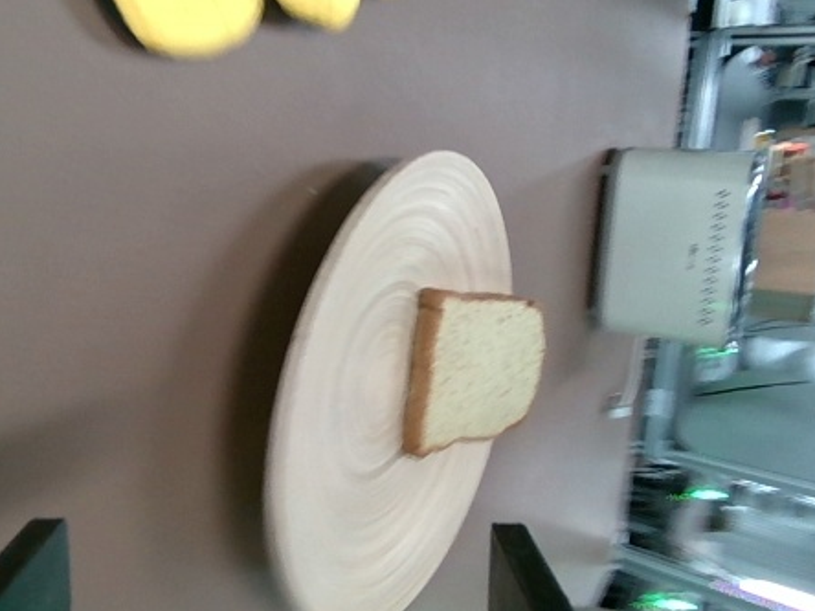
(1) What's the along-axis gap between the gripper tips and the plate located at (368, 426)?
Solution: 0.242 meters
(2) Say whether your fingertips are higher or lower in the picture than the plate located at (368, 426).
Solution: Lower
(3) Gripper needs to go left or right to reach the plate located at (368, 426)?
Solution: Right
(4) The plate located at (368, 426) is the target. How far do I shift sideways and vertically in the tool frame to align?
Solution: 0.034 meters to the right, then 0.050 meters down
